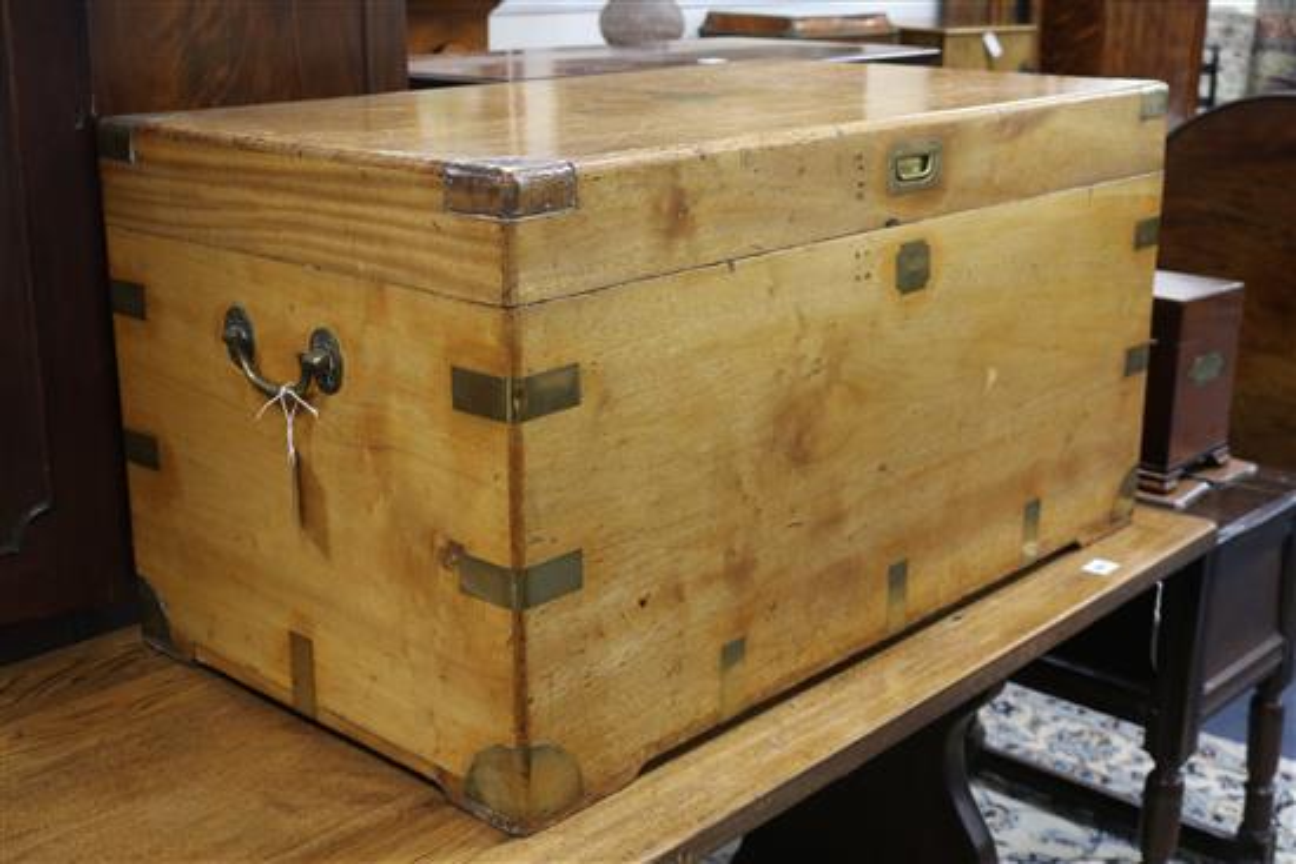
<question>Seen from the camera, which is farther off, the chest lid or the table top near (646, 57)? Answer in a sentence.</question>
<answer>The table top is further.</answer>
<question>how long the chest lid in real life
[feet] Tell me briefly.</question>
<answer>close to 3.0 ft</answer>
